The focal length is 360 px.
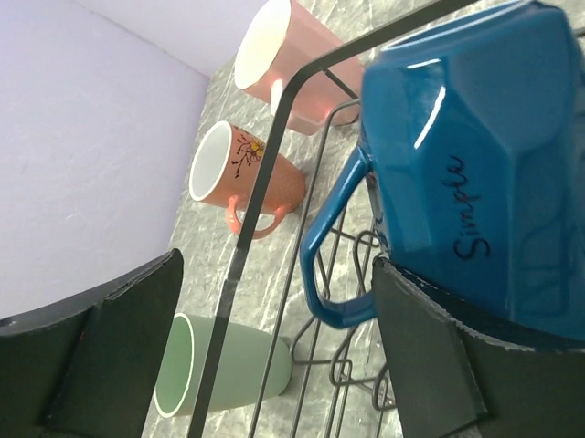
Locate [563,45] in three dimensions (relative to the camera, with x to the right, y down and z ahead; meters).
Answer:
(0.071, -0.046, 0.092)

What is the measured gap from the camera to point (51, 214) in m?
0.587

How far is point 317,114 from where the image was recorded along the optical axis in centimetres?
33.0

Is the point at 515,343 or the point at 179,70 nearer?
the point at 515,343

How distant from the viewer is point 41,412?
7.0cm

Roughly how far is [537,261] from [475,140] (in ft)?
0.143

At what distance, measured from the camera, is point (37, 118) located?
1.917 feet

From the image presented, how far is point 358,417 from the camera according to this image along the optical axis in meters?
0.261

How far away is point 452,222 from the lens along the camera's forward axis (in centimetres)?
11.1

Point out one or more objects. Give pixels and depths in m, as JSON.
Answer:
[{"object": "blue cup", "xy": [475, 155], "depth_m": 0.101}]

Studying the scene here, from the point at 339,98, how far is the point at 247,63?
0.089 meters

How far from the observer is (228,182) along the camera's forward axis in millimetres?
322

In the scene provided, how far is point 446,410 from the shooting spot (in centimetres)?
7.9

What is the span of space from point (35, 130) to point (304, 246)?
629mm

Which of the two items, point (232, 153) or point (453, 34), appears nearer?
point (453, 34)

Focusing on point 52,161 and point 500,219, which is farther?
point 52,161

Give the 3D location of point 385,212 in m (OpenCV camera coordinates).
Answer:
(0.033, -0.003, 0.126)

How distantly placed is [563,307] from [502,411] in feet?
0.241
